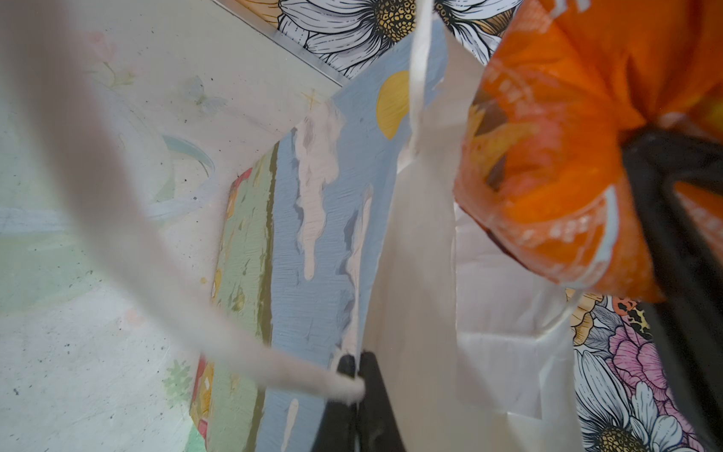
Which is further off, the surface at (197, 143) or the surface at (173, 348)? Tell me briefly.
Answer:
The surface at (197, 143) is more distant.
Of the surface at (678, 134) and the surface at (215, 285), which has the smaller depth? Tell me briefly.
Answer:
It looks like the surface at (678, 134) is nearer.
Which is at less depth: the surface at (56, 91) or the surface at (268, 186)? Tell me briefly.
Answer:
It looks like the surface at (268, 186) is nearer.
Now find how far the surface at (173, 348) is from the surface at (215, 285). Tell me briefly.
Answer:
Around 5.9cm, point to point.
Find the distance between the surface at (106, 149) and the camera. Tell me briefly.
Answer:
Approximately 25.6cm.
what is distance between the surface at (678, 134) and the surface at (106, 149)
Tell me briefly.
Answer:
36.7cm or so.
how far is it the surface at (56, 91) to the surface at (197, 143)
Tell me briefly.
Answer:
About 11.3cm.
